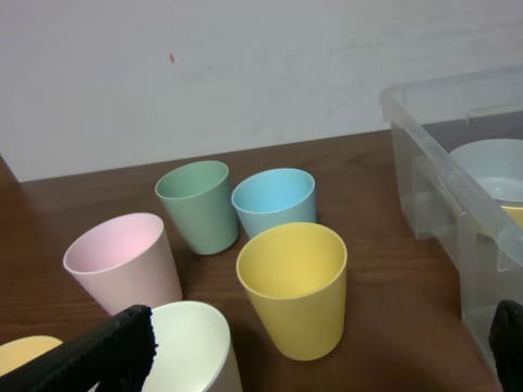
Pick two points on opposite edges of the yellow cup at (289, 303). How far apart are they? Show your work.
Physical size ≈ 9.9 cm
Opposite edges: (288, 356), (293, 223)
Size in pixels = √((293 - 288)² + (356 - 223)²) = 133 px
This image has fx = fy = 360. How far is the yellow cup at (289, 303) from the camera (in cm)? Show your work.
Depth = focal length · physical size / size in pixels = 360 · 9.9 / 133 = 26.8 cm
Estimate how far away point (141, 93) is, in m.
0.55
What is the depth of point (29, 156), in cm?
60.9
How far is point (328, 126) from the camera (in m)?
0.59
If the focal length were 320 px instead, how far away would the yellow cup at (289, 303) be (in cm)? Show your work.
Depth = focal length · physical size / size in pixels = 320 · 9.9 / 133 = 23.8 cm
